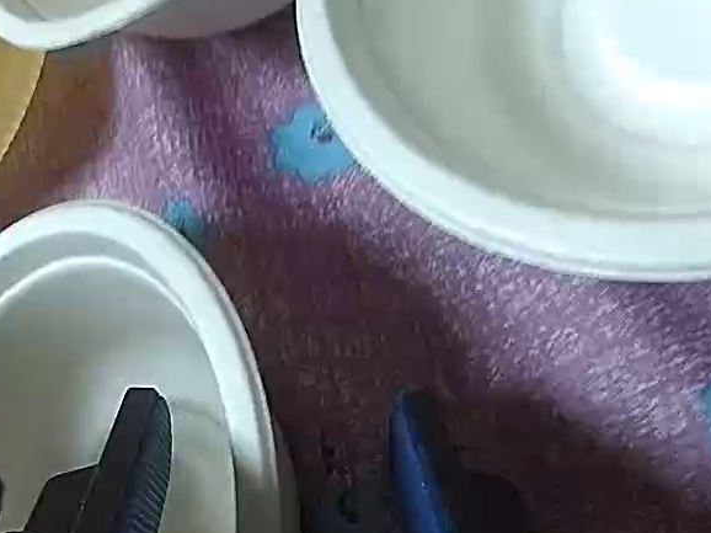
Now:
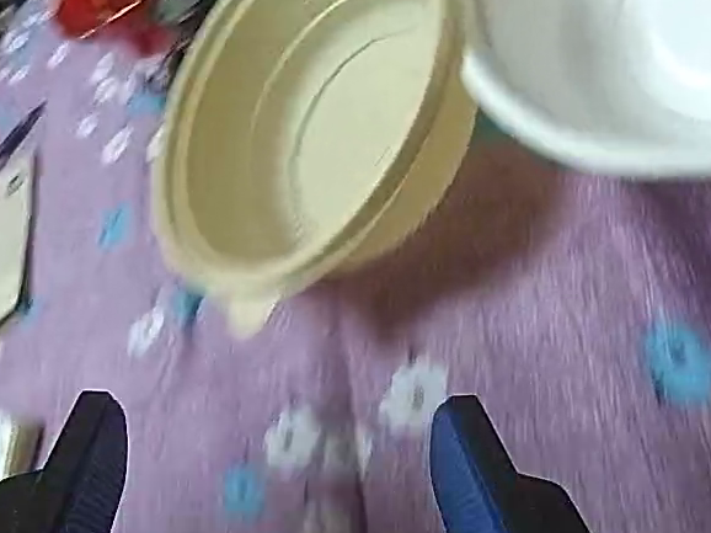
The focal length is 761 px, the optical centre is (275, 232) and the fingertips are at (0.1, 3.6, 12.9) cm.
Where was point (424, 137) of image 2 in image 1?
out of view
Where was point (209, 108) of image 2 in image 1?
out of view
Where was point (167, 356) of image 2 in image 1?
out of view
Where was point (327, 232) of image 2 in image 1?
out of view
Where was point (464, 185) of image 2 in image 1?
[42, 107]
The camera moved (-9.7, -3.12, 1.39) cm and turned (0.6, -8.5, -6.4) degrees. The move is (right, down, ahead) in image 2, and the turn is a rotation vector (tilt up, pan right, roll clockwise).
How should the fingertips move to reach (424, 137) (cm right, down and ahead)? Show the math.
In image 1: out of view, so can't triangulate
Depth by eye ≈ 19.7 cm
Right of the camera = (x - centre x) × depth / focal length = (424 - 275) × 19.7 / 761 = 3.9 cm
Down from the camera = (y - centre y) × depth / focal length = (137 - 232) × 19.7 / 761 = -2.5 cm
Offset = (right, down, depth) - fingertips = (3.9, -2.5, 19.7) - (0.1, 3.6, 12.9) = (3.8, -6.1, 6.8) cm
Between the fingers? no
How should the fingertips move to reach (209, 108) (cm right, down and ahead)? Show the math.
In image 1: out of view, so can't triangulate
Depth by eye ≈ 30.8 cm
Right of the camera = (x - centre x) × depth / focal length = (209 - 275) × 30.8 / 761 = -2.7 cm
Down from the camera = (y - centre y) × depth / focal length = (108 - 232) × 30.8 / 761 = -5.0 cm
Offset = (right, down, depth) - fingertips = (-2.7, -5.0, 30.8) - (0.1, 3.6, 12.9) = (-2.8, -8.6, 17.9) cm
Between the fingers? no
